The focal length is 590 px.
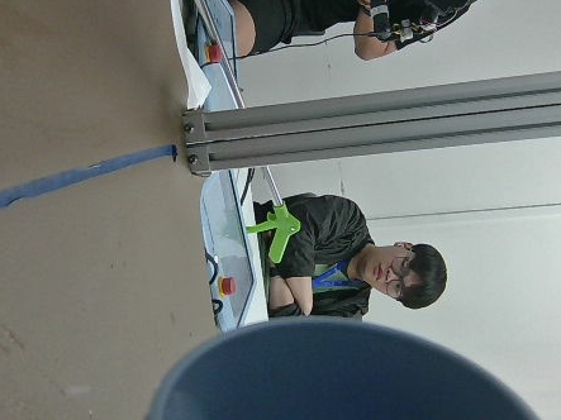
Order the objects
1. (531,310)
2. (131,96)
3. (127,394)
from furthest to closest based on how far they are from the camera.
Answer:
(531,310)
(131,96)
(127,394)

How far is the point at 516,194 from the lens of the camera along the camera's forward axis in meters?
2.48

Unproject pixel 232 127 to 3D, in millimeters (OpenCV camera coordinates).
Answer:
(-49, -85, 595)

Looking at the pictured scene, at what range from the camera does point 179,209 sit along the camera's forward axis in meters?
0.58

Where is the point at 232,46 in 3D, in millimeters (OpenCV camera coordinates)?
(-98, -334, 1173)

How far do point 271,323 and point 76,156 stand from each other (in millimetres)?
267

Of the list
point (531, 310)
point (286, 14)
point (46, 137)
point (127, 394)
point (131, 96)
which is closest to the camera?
point (46, 137)

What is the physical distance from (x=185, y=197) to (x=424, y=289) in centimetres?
120.4

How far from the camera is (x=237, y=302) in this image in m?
1.04

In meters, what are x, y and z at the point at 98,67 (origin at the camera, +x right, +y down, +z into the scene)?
(-0.139, -0.109, 0.441)

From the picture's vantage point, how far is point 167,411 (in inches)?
6.31

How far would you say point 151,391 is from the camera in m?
0.49

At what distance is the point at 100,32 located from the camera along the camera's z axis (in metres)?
0.45

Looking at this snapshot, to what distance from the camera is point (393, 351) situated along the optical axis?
18.5 centimetres

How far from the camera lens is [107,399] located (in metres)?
0.42

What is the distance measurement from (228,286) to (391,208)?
1.74m

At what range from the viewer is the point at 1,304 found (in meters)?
0.31

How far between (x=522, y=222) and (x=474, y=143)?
2.11 meters

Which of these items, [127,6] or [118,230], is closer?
[118,230]

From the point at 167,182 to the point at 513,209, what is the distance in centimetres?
222.7

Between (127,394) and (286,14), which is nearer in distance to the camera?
(127,394)

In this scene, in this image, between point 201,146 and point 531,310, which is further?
point 531,310

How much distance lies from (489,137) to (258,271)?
2.807ft
